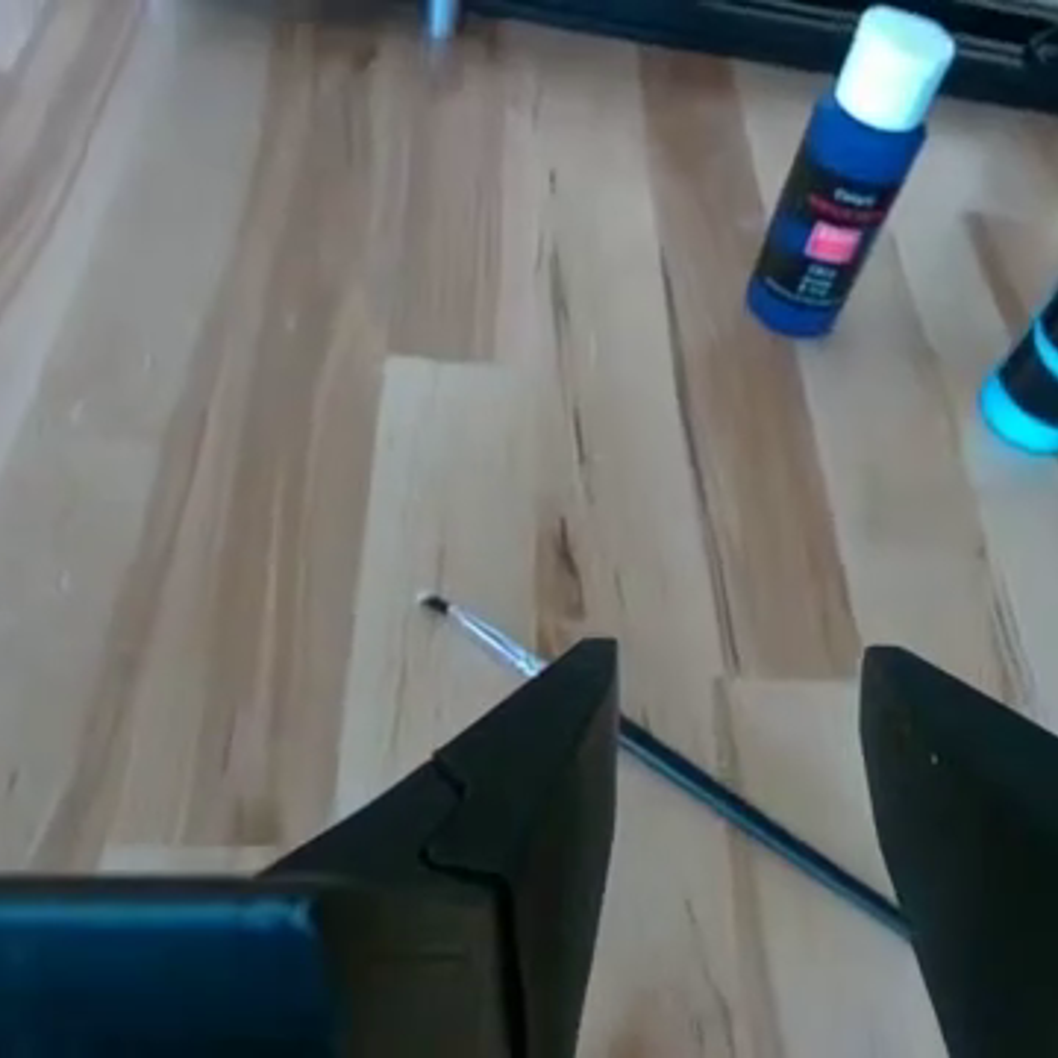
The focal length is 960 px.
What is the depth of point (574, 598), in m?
0.250
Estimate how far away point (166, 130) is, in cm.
31.6
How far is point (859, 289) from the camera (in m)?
0.351
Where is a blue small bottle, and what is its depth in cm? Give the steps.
Location: (865, 136)
Edge pixels: (799, 149), (894, 196)
Size in pixels = √((894 - 799)² + (196 - 149)²) = 106 px
True size ≈ 3.1 cm
Distance from the camera = focal length · true size / size in pixels = 960 · 3.1 / 106 = 28.1 cm
